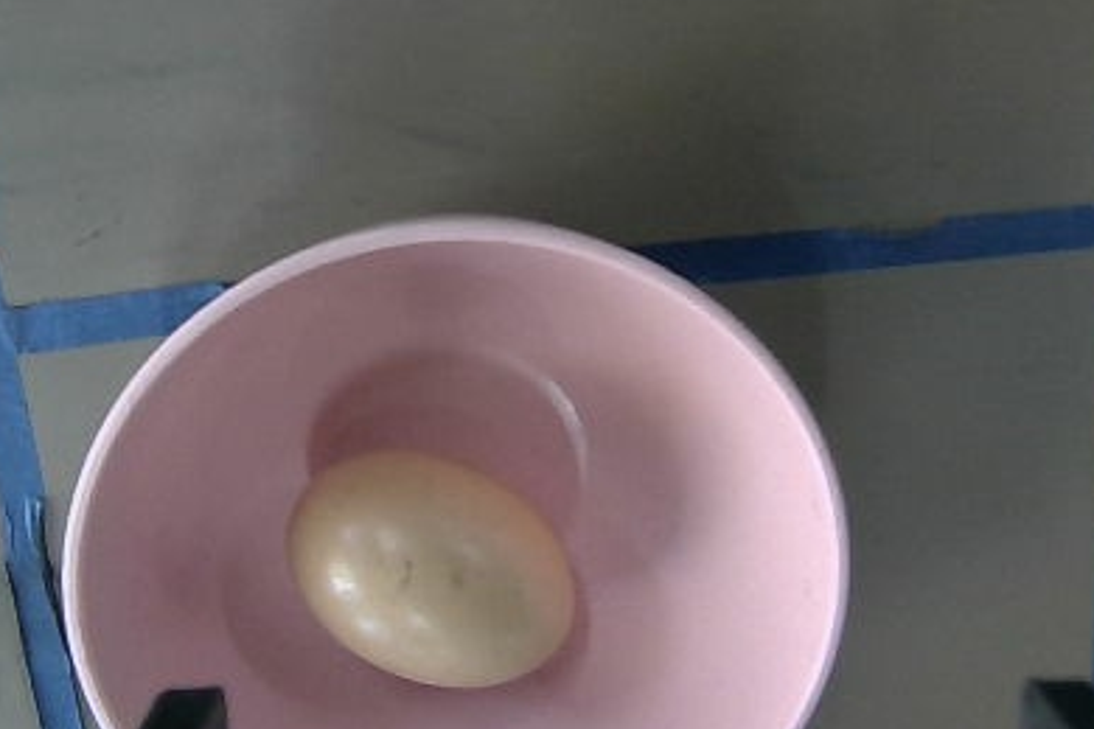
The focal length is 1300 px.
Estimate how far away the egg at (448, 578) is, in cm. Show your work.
Actual size ≈ 5.8 cm
Edge pixels: (297, 503), (565, 637)
Size in pixels = √((565 - 297)² + (637 - 503)²) = 300 px
Depth = focal length × actual size / size in pixels = 1300 × 5.8 / 300 = 25.1 cm
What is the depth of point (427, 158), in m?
0.26
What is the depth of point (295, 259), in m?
0.20
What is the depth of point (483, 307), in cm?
24.9
